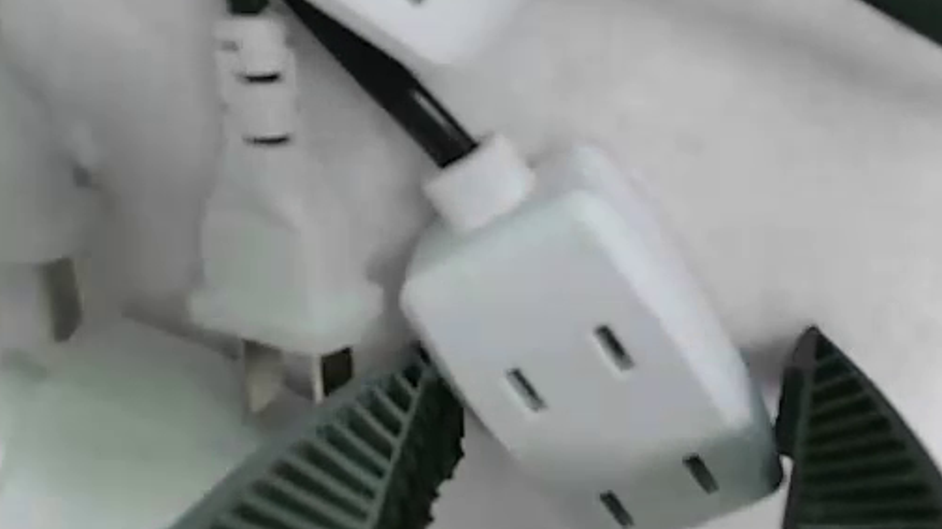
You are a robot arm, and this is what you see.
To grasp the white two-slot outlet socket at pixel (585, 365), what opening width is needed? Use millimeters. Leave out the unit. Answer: 34
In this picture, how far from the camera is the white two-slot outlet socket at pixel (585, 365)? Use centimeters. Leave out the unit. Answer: 10.9
